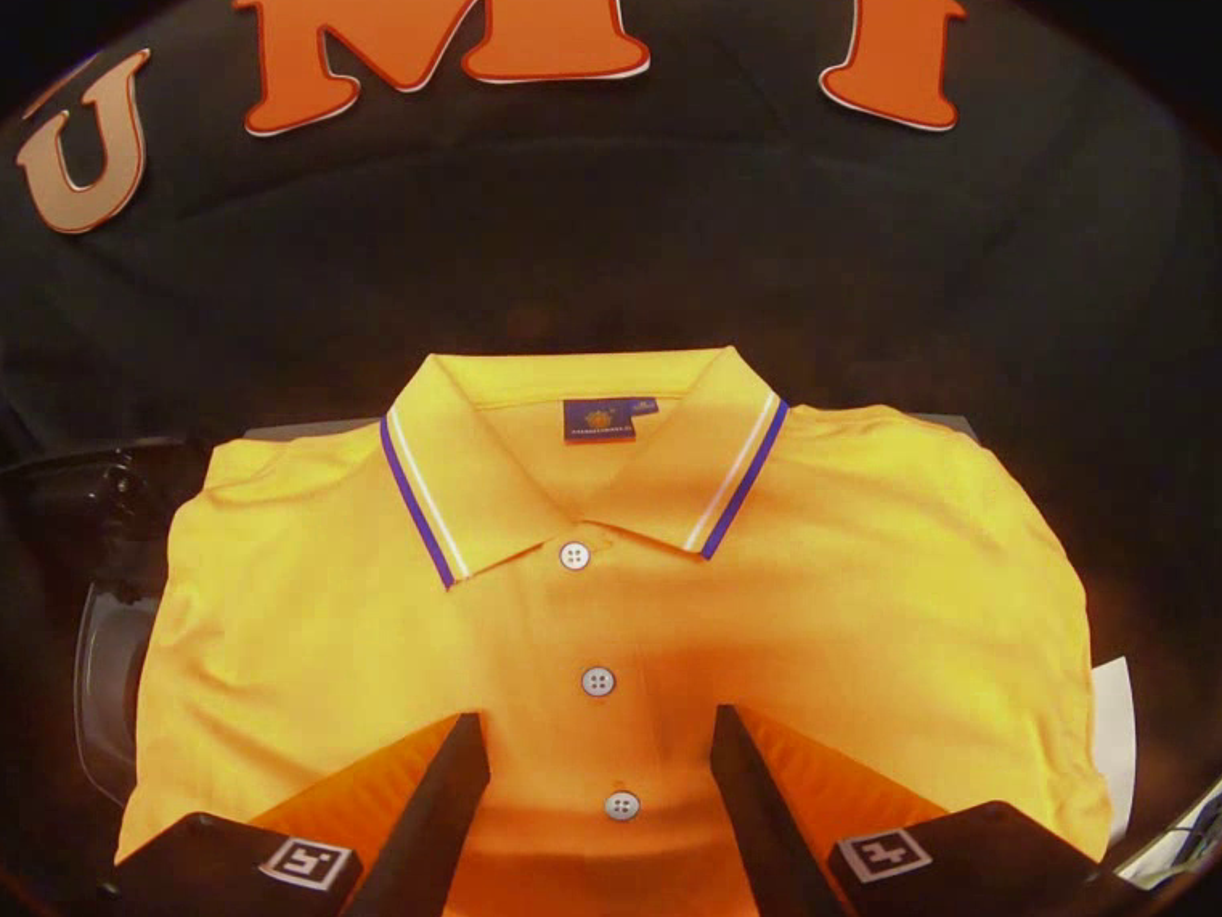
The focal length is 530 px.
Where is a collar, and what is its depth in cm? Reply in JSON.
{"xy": [480, 508], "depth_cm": 20.9}
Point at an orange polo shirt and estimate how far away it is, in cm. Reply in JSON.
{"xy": [609, 548], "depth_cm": 19.7}
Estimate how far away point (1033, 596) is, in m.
0.171
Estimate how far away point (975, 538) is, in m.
0.190
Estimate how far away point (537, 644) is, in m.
0.174
